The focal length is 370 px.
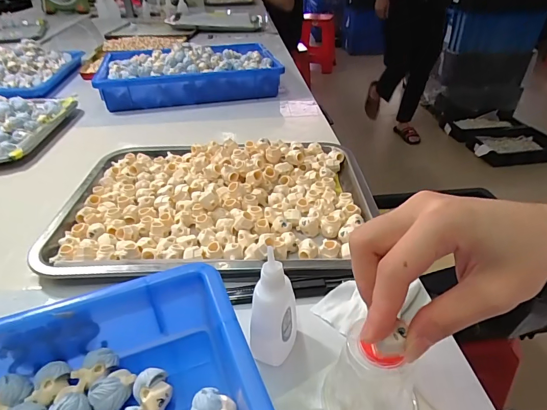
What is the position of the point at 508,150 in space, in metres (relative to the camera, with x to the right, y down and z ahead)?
(1.329, -0.307, 2.099)

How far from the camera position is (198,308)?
292 mm

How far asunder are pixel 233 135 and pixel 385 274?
1.863ft

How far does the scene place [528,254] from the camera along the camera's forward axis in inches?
7.11

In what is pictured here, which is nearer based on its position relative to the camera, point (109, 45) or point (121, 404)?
point (121, 404)

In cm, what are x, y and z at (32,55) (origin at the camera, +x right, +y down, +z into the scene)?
(-57.1, -35.5, 88.0)

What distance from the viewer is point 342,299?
1.059 ft

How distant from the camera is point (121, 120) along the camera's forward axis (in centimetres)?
67.6

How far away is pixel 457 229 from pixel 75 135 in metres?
0.644

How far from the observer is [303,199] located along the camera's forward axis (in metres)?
0.418

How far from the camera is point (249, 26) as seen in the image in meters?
1.325

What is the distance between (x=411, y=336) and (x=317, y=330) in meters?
0.118

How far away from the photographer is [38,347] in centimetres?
25.1

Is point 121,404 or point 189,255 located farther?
point 189,255

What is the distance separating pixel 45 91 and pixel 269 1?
1.595 m

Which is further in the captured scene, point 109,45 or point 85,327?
point 109,45

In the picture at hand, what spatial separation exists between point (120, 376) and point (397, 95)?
241.6 cm

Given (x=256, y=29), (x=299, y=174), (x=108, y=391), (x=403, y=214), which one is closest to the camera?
(x=403, y=214)

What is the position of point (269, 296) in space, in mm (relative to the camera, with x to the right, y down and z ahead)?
(-3, 61, 249)

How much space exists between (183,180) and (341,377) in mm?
304

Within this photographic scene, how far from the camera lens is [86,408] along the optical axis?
0.235 metres

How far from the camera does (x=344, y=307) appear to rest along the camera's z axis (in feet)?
1.035

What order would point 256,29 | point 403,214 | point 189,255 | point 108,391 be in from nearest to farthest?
point 403,214
point 108,391
point 189,255
point 256,29
